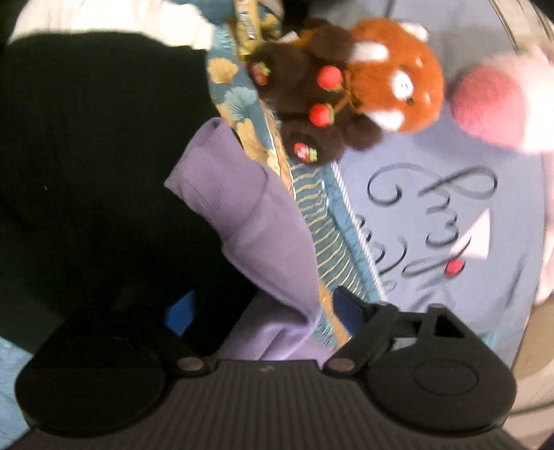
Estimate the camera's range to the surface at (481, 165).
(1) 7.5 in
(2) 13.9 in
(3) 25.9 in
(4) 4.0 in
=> 2
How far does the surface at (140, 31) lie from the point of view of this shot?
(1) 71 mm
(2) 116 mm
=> 2
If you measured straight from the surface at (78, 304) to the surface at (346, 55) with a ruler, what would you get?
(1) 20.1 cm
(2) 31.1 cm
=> 2
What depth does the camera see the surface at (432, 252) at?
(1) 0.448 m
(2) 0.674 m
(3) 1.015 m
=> 1
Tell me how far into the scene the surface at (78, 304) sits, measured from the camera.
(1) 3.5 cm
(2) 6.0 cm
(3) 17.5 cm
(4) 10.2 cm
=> 4
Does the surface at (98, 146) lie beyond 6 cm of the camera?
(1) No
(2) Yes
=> 2
